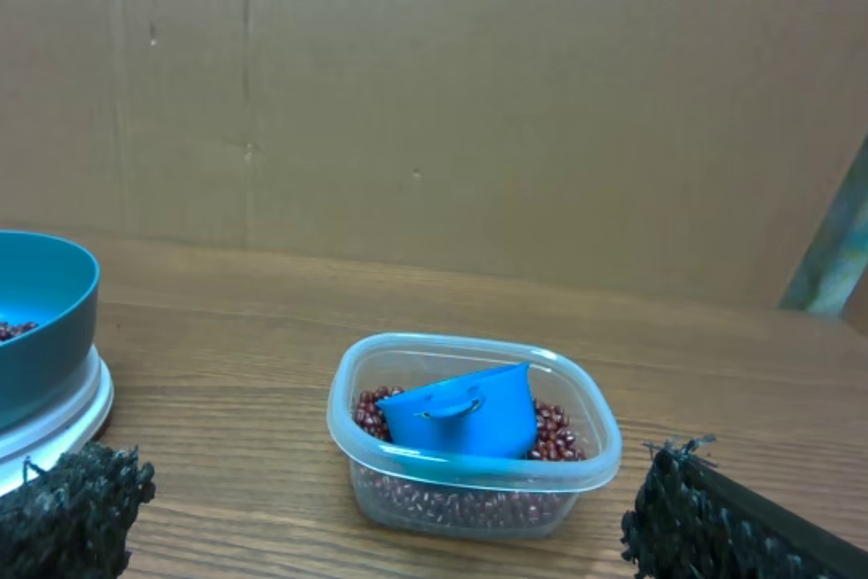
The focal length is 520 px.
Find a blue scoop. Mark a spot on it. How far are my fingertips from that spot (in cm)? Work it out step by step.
Where the fingertips would meet: at (392, 478), depth ~ 9.5 cm
Blue scoop: at (465, 415), depth ~ 26.1 cm
Ahead = object depth - fingertip depth = 26.1 - 9.5 = 16.6 cm
Right of the fingertips ~ 3.6 cm
Down from the fingertips ~ 3.0 cm
Distance = sqrt(ahead**2 + right**2 + down**2) = sqrt(16.6**2 + 3.6**2 + 3.0**2) = 17.2 cm
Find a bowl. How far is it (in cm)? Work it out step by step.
Position in the image: (454, 496)
Edge pixels: (329, 422), (620, 455)
Size in the image = sqrt((620 - 329)**2 + (455 - 422)**2) = 293 px
Real size ~ 15.0 cm
Distance = focal length * real size / size in the image = 520 * 15.0 / 293 = 26.6 cm
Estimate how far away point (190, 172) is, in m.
0.594
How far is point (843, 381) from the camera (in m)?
0.498
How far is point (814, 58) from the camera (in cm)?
54.2
